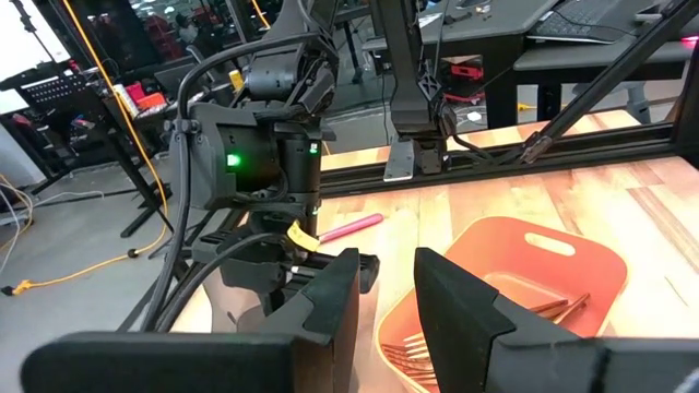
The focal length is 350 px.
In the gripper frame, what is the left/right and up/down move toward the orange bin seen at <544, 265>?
Roughly 19 centimeters right and 13 centimeters down.
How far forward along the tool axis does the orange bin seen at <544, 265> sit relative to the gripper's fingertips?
Roughly 22 centimeters.
